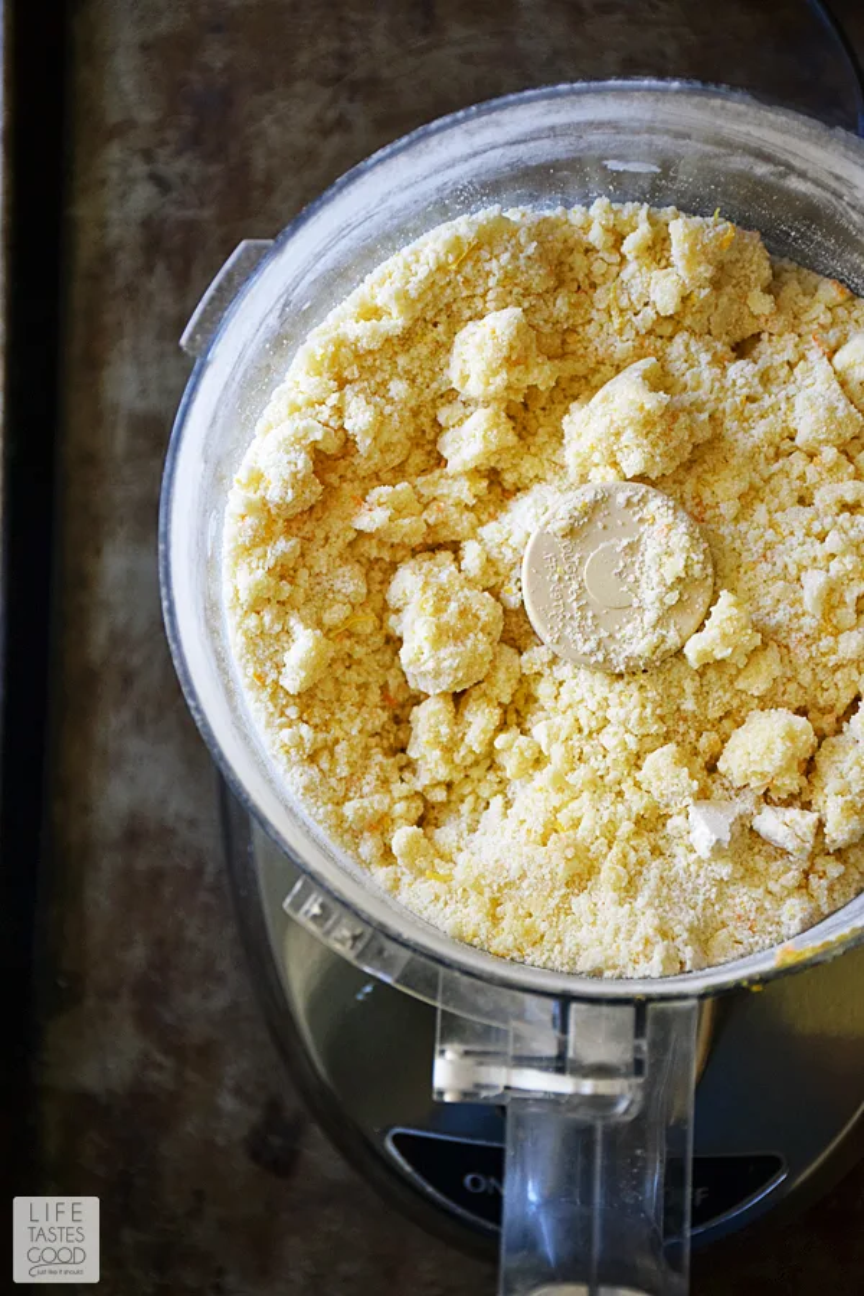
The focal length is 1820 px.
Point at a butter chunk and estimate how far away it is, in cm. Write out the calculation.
Position in the image: (442, 624)
Edges: (422, 555), (461, 689)
Size in the image = √((461 − 422)² + (689 − 555)²) = 140 px
Actual size ≈ 3.1 cm
Distance from the camera = focal length × actual size ÷ size in the image = 1820 × 3.1 ÷ 140 = 40.3 cm
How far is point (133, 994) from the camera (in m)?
0.466
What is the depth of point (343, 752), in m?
0.404
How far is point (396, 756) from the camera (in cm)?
41.1
